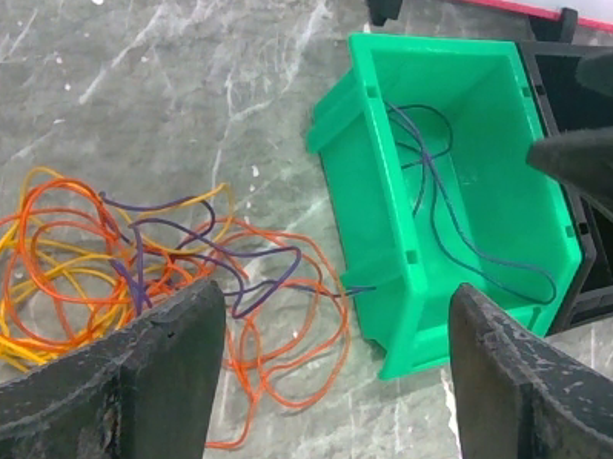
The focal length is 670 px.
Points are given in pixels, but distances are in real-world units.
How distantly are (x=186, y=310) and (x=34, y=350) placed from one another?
0.225 m

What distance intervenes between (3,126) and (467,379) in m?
0.300

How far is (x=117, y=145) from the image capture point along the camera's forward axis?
0.366 m

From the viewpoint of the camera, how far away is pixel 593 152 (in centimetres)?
25.1

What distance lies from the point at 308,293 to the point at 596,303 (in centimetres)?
19.2

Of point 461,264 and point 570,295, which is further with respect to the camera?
point 461,264

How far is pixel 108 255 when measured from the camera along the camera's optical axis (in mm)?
344

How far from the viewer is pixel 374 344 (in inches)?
15.47

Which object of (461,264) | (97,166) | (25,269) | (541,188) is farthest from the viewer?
(461,264)

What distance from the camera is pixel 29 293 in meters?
0.329

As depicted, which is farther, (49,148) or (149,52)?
(149,52)

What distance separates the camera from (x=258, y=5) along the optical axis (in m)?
0.429

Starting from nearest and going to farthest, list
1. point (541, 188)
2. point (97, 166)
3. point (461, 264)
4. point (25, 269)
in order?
point (25, 269) < point (97, 166) < point (541, 188) < point (461, 264)

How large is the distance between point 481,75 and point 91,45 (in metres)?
0.233

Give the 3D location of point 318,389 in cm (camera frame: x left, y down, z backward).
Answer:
(-0.8, 8.9, -37.2)

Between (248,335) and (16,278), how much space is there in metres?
0.118

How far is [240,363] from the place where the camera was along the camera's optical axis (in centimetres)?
35.9

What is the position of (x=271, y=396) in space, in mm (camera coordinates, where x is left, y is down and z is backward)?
(18, 90, -361)

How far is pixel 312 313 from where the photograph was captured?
1.253 ft

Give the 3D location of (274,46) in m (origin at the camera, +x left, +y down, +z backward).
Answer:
(0.020, -0.117, -0.424)

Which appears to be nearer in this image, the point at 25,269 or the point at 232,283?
the point at 25,269

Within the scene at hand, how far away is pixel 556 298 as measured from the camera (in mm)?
386

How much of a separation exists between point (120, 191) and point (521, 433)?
0.309m
